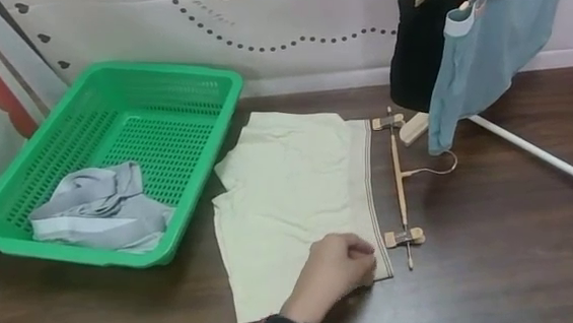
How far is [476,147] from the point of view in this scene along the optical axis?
76.0cm

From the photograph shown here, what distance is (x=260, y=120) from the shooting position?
0.83 meters

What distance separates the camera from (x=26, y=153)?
75.1cm

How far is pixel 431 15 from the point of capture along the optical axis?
0.53 meters

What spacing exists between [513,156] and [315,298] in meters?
0.41

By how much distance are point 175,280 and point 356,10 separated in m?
0.50

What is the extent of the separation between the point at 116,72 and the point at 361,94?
0.42m

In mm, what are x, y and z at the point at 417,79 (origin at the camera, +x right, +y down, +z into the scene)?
(158, -109, 572)

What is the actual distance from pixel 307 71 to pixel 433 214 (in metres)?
0.34

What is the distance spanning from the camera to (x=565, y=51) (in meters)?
0.81

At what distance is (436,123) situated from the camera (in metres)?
0.57

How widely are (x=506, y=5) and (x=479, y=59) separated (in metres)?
0.07

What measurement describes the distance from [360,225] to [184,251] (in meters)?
0.24

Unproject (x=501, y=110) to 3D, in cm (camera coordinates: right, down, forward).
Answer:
(37.0, -9.5, 81.0)

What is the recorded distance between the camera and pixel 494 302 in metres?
0.62

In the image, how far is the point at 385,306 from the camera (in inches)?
25.26

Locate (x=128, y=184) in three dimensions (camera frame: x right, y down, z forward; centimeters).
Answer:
(-23.2, 3.4, 78.9)

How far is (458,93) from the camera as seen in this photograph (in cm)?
53.1
